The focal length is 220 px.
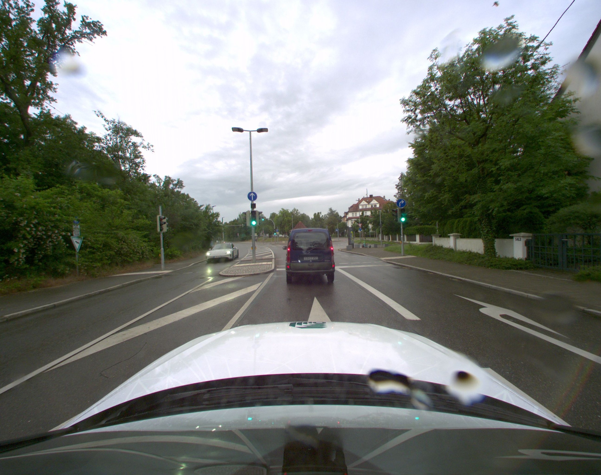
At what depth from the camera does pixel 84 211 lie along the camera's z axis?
34.2 ft

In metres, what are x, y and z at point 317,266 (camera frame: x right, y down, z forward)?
(0.40, 0.93, 7.07)

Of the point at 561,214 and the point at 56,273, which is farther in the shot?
the point at 56,273

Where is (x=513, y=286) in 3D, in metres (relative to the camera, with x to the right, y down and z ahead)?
(5.50, 1.30, 5.91)

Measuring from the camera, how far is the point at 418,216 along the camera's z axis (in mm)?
16212

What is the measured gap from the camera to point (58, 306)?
6191 mm

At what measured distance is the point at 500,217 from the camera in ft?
32.1

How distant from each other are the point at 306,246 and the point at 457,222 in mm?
10372

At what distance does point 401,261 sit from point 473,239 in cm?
353

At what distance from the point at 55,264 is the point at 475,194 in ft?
61.5

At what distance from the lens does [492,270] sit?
815cm

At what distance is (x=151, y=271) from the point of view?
1312cm

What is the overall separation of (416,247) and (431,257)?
570 cm

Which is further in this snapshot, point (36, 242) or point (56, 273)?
point (56, 273)

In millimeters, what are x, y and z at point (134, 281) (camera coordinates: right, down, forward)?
(-7164, 1898, 9462)

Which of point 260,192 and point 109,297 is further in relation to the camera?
point 260,192

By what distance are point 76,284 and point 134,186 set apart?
19196 mm

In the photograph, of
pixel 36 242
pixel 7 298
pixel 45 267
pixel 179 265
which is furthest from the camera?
pixel 179 265

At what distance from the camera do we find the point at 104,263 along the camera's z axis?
41.9 ft

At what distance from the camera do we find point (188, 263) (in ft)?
53.3

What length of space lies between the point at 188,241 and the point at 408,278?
2183cm

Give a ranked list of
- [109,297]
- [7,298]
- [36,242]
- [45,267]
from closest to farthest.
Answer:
[109,297] → [7,298] → [36,242] → [45,267]

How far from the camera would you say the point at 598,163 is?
11.8 m
